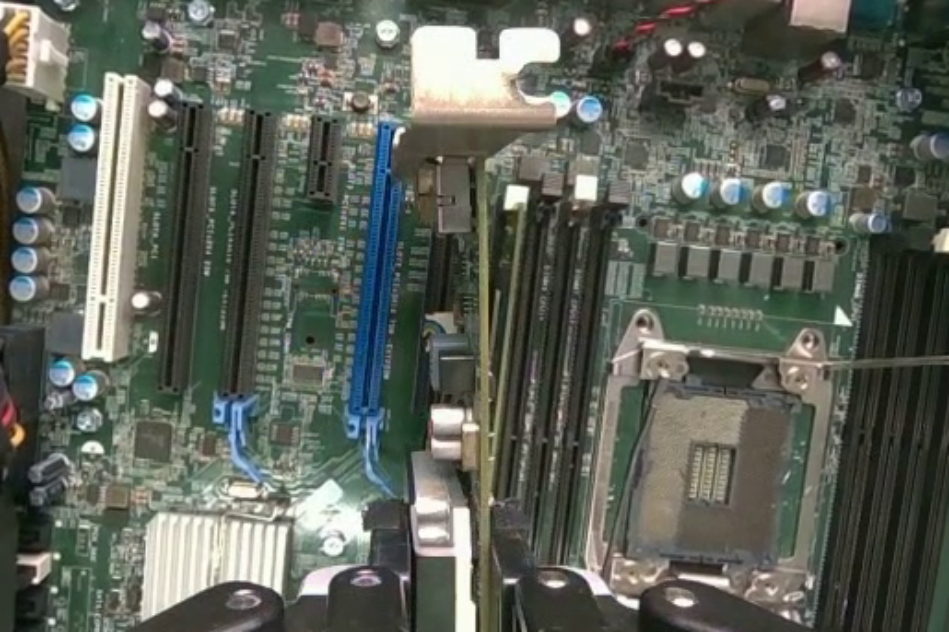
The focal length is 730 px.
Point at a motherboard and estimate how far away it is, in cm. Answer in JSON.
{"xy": [269, 299], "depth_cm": 23.2}
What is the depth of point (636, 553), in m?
0.24
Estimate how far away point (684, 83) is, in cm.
22.1
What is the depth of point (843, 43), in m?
0.23
